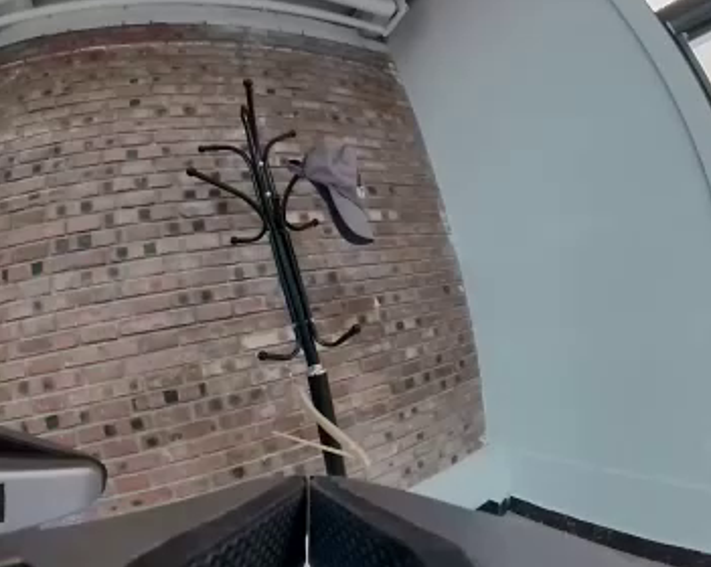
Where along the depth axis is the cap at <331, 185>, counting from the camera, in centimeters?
Looks like 64.3 cm.
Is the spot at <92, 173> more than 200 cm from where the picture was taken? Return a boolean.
false
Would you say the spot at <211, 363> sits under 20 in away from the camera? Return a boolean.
false
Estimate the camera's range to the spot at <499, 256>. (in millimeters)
Roughly 1328 mm from the viewpoint.
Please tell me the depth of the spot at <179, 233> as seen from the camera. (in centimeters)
Roughly 89.3 cm from the viewpoint.
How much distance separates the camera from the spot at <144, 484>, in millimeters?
I'd say 672 mm.
